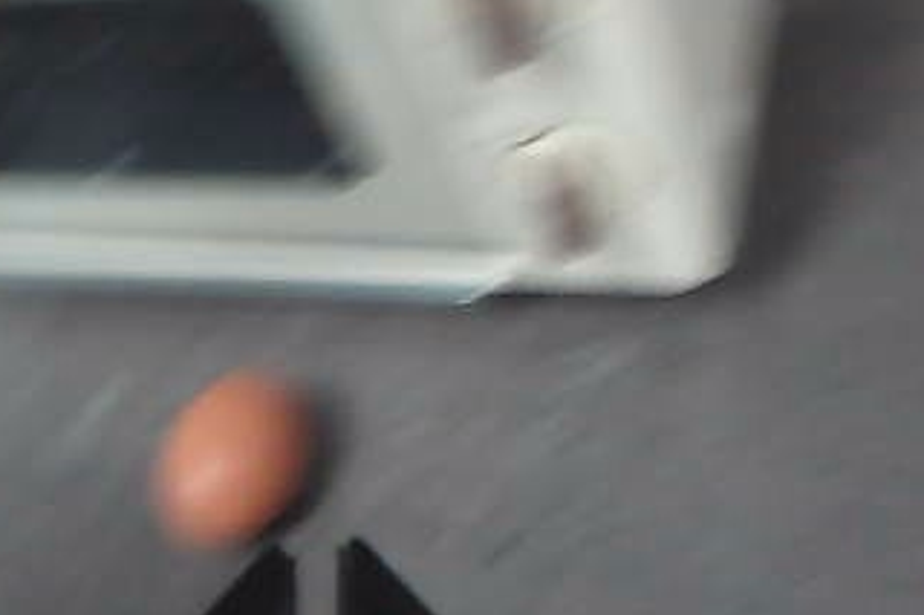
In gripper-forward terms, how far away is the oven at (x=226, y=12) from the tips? Looks like 27.1 cm.
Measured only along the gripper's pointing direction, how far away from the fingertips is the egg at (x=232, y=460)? It's 24.8 cm.
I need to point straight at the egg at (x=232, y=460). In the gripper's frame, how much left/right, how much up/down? Move the gripper 2.4 cm left and 12.7 cm down.
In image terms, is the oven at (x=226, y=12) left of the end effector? yes
